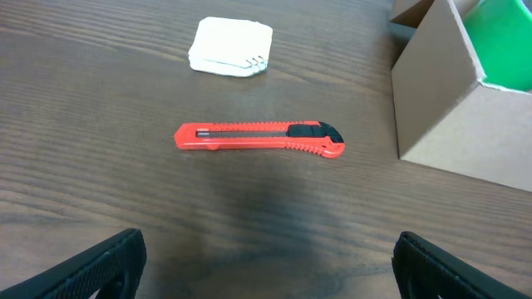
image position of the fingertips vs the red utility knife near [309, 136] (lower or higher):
lower
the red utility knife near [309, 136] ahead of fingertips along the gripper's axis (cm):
15.0
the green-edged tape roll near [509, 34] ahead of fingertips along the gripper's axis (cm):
15.4
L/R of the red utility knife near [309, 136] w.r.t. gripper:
right
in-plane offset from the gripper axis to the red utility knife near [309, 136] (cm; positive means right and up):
(3.6, -2.3)
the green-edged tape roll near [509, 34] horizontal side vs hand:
right
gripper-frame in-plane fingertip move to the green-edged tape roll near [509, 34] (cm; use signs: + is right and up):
(18.5, 6.2)
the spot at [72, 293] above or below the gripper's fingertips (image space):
below
